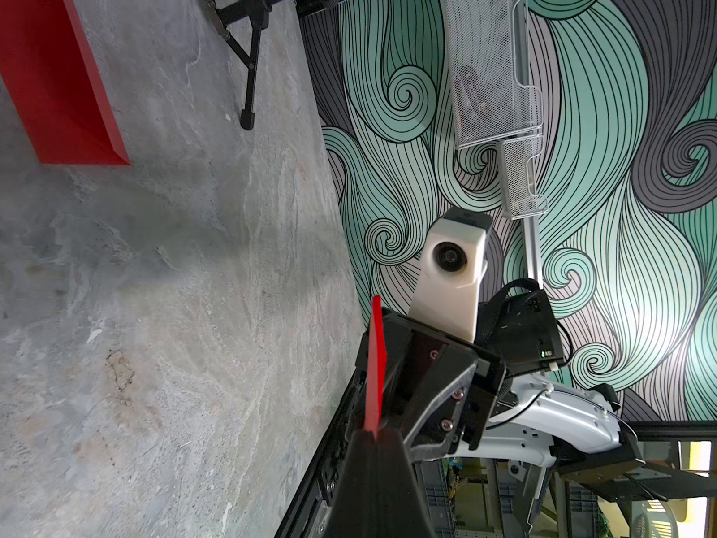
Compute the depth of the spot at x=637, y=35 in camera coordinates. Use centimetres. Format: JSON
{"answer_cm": 52.6}
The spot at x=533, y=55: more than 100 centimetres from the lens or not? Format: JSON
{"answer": false}
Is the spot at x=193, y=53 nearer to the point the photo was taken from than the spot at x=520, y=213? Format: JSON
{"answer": true}
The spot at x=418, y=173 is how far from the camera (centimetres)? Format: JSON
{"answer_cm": 69.8}
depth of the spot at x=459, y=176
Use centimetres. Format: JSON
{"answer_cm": 67.5}
